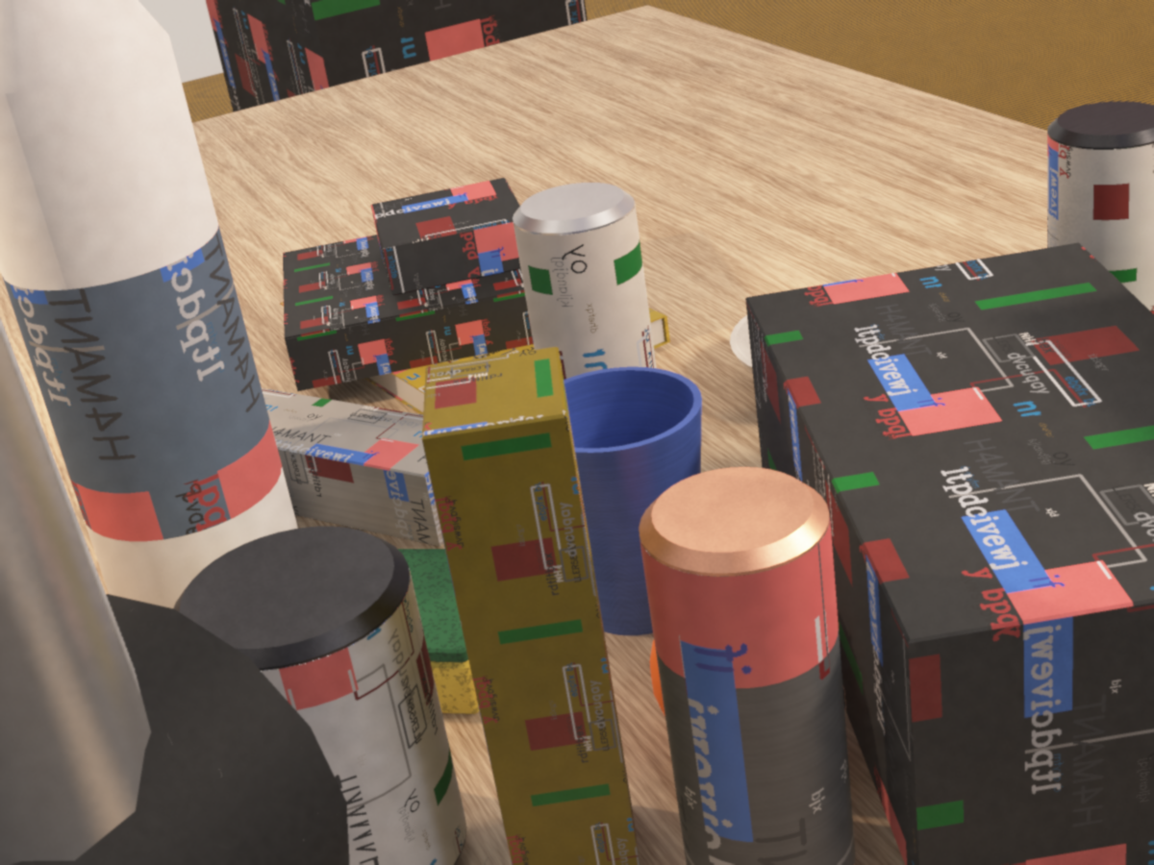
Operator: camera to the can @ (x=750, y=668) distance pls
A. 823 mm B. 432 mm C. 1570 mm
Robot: B
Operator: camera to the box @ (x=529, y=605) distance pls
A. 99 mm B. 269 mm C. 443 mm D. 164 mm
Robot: C
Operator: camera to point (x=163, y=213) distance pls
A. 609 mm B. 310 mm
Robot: A
